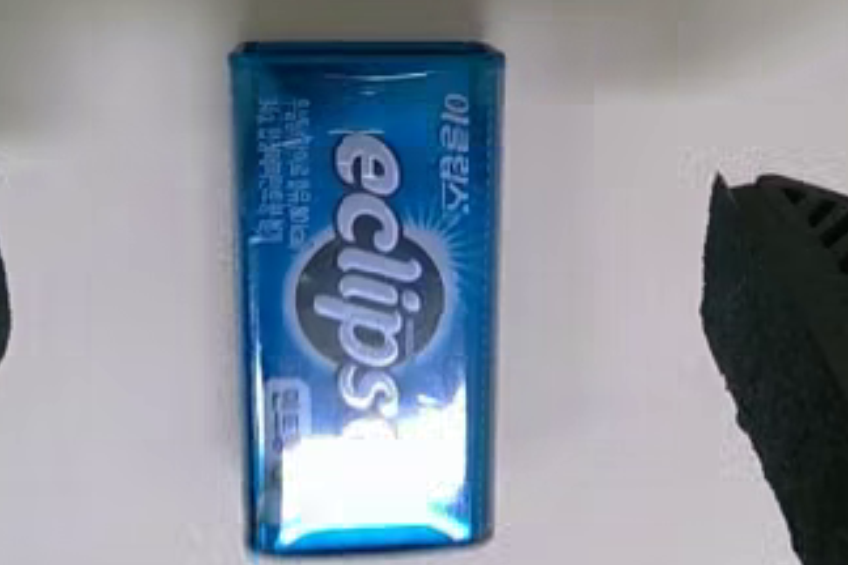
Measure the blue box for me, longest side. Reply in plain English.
I'd guess 7.7 cm.

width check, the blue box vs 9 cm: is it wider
no

